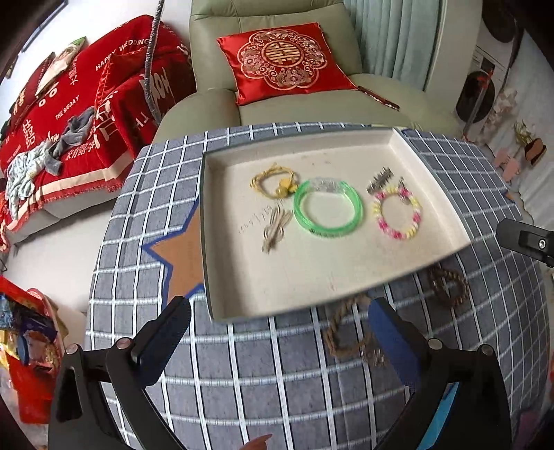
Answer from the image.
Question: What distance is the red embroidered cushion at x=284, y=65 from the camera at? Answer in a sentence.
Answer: I'd estimate 21.3 inches.

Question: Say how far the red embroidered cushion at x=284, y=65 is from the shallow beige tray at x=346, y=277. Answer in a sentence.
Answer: My estimate is 27.4 inches.

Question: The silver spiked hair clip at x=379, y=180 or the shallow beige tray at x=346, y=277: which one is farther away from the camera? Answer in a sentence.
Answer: That would be the silver spiked hair clip.

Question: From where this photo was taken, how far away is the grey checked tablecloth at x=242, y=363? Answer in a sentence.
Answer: It's about 6.5 inches away.

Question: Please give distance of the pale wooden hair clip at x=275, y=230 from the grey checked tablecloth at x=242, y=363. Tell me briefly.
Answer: About 5.4 inches.

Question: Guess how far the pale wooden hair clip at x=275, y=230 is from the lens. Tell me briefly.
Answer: Depth: 8.7 inches.

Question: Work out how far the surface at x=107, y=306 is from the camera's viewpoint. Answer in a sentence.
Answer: The depth is 7.5 inches.

